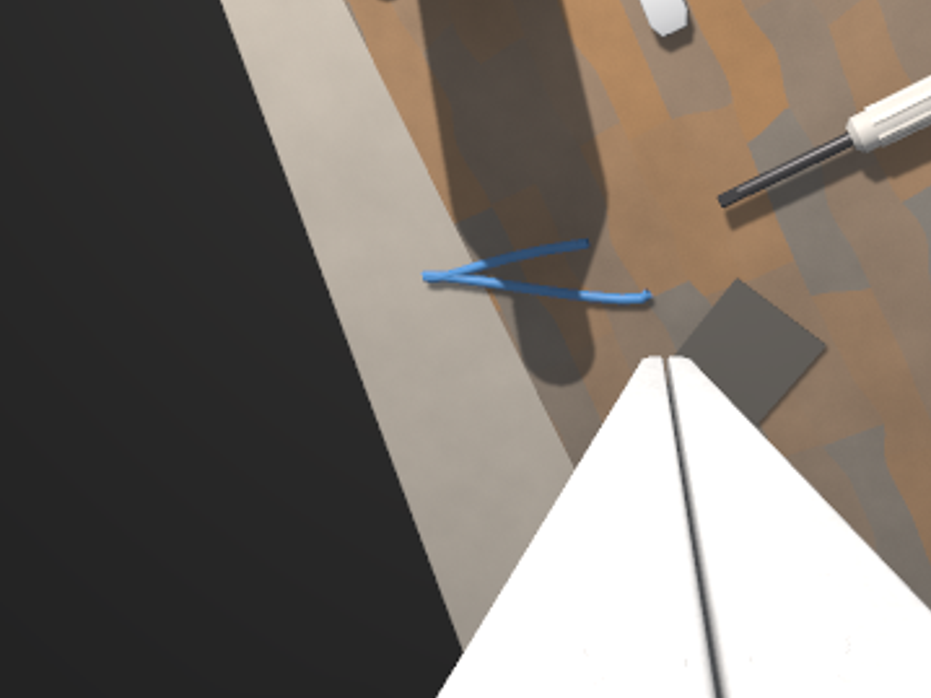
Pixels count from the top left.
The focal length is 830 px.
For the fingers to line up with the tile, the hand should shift 68 mm right.
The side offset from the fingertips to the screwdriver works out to 112 mm right.
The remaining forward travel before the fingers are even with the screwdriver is 242 mm.
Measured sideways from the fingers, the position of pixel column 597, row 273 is 5 mm left.
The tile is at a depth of 397 mm.
